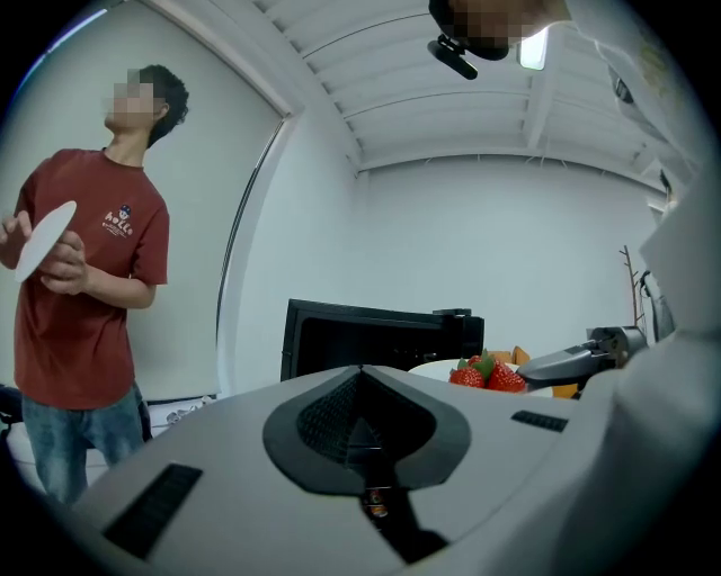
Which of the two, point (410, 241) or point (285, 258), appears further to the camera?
point (410, 241)

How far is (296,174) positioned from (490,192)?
1707 millimetres

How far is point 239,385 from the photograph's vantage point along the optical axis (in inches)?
25.95

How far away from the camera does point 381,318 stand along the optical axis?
1.054 feet

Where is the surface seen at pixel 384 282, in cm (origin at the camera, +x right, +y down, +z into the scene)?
(22.6, -2.8, 153.1)

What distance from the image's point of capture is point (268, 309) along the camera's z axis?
845 millimetres

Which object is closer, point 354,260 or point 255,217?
point 255,217

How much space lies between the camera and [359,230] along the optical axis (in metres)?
1.702

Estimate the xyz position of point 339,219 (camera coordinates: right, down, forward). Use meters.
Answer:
(-0.186, -0.613, 1.509)

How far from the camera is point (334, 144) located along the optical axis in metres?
1.355

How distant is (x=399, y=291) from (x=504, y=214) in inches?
48.26

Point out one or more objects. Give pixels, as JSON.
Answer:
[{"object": "red shirt", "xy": [77, 326]}]

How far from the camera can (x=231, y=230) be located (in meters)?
0.818

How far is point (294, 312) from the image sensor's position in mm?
314

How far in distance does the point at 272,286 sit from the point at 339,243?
808 mm

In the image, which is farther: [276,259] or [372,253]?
[372,253]

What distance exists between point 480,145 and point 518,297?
155.6 cm

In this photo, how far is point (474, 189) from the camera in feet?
4.411
